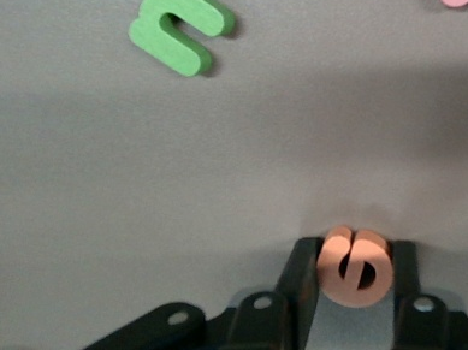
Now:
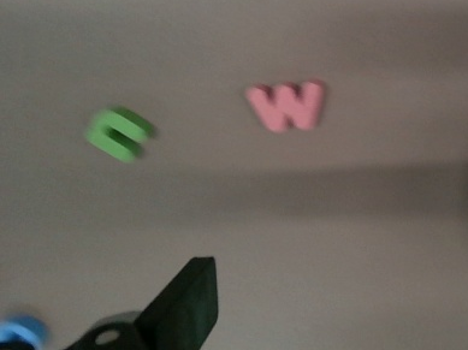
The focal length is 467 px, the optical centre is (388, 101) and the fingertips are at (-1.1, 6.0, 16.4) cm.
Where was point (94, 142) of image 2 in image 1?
[140, 39]
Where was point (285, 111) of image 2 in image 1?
out of view
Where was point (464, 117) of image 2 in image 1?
out of view
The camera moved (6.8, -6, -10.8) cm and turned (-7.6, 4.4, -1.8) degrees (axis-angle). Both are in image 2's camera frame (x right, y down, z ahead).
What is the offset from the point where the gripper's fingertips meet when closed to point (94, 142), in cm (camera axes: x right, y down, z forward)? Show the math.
Same point in image 1: (140, 39)
Lens distortion: small
Without the rotation = (140, 39) rotated by (7.6, -4.4, 1.8) degrees = (87, -39)
Parallax in y = -39 − 142 = -181 px
Pixels from centre = -39 − 101 = -140 px
Depth = (focal length × move down − pixels from centre × move ahead) / parallax = (467 × (-6) − (-140) × (-10.8)) / (-181) = (-2802 − 1512) / (-181) = -4314 / (-181) = 23.8 cm
Right of the camera = (x − centre x) × depth / focal length = (94 − 388) × 23.8 / 467 = -15.0 cm
Down from the camera = (y − centre y) × depth / focal length = (142 − 101) × 23.8 / 467 = 2.1 cm
Offset = (right, down, depth) − fingertips = (-15.0, 2.1, 23.8) − (-1.1, 6.0, 16.4) = (-13.9, -3.9, 7.4) cm
Between the fingers? no
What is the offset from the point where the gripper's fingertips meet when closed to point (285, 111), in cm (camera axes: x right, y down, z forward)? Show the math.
Same point in image 1: out of view, so can't triangulate
Depth ≈ 23.4 cm
Right of the camera = (x − centre x) × depth / focal length = (285 − 388) × 23.4 / 467 = -5.2 cm
Down from the camera = (y − centre y) × depth / focal length = (111 − 101) × 23.4 / 467 = 0.5 cm
Offset = (right, down, depth) − fingertips = (-5.2, 0.5, 23.4) − (-1.1, 6.0, 16.4) = (-4.1, -5.5, 7.0) cm
Between the fingers? no
